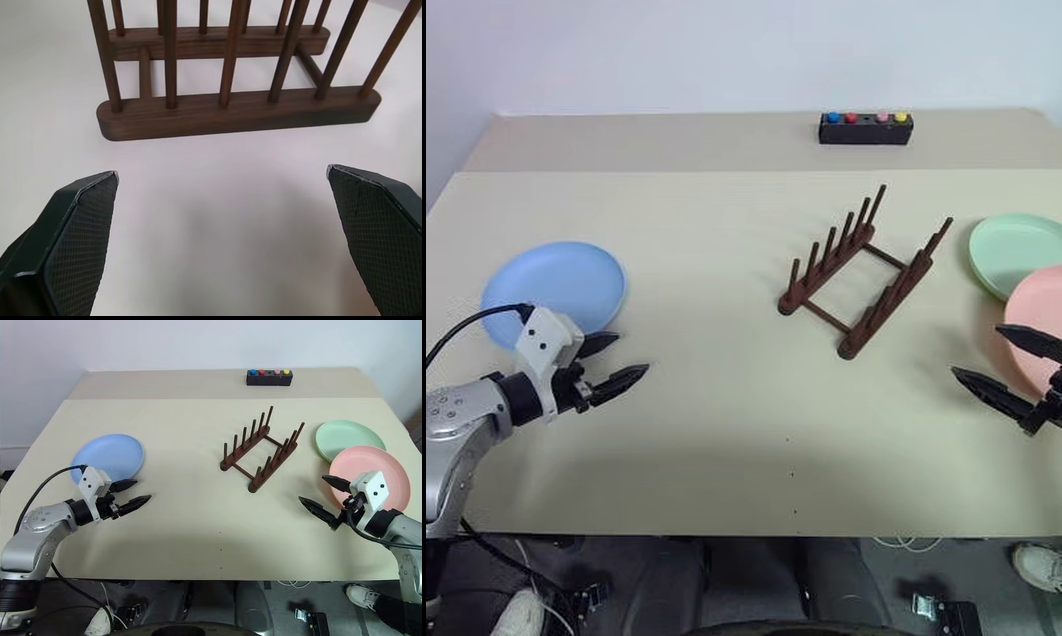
farthest of the spot at pixel (191, 187) and the spot at pixel (73, 293)	The spot at pixel (191, 187)
the spot at pixel (120, 9) distance from lens	25.0 cm
the spot at pixel (98, 142) camera distance	21.3 cm
the rack at (239, 112) compared to the spot at pixel (327, 31), nearer	The rack at (239, 112)
the spot at pixel (344, 108) depth	22.8 cm
distance the spot at pixel (98, 142) to the rack at (239, 112)	10.3 cm
sensor-to-spot at pixel (166, 164) distance	20.3 cm
